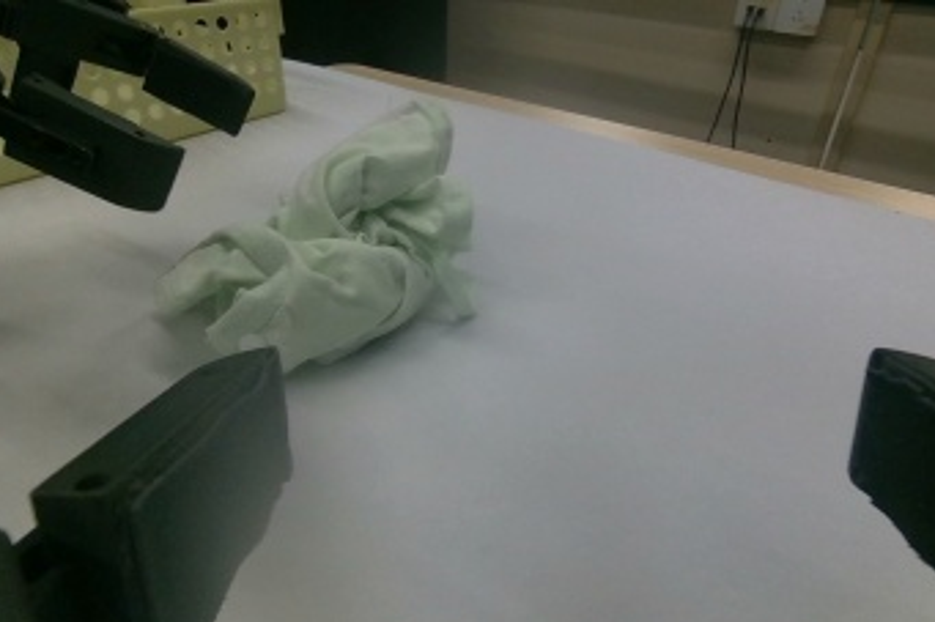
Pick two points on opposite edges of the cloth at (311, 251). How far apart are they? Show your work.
Real size ≈ 11.9 cm
Edges: (158, 299), (470, 202)
Size in the image = √((470 - 158)² + (299 - 202)²) = 327 px
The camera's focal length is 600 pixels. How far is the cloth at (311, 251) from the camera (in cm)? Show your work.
Depth = focal length · real size / size in the image = 600 · 11.9 / 327 = 21.8 cm
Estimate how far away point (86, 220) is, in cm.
31.4
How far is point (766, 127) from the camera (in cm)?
137.1
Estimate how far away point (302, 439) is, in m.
0.193
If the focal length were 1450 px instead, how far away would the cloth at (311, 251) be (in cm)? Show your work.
Depth = focal length · real size / size in the image = 1450 · 11.9 / 327 = 52.8 cm
